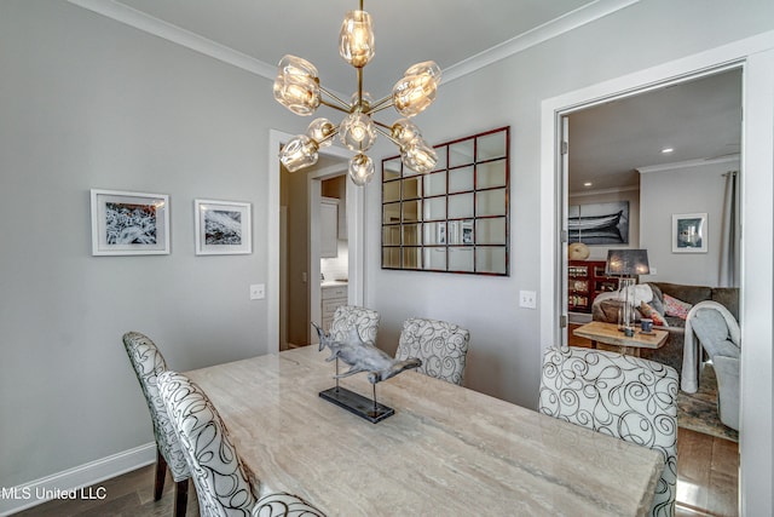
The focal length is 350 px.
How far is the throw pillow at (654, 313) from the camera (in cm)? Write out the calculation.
Edges: (640, 303), (668, 326)
Real size: about 41.4 cm
Size in pixels = sqrt((668 - 640)^2 + (326 - 303)^2) = 36 px
Distance from the camera = focal length * real size / size in pixels = 350 * 41.4 / 36 = 402.5 cm
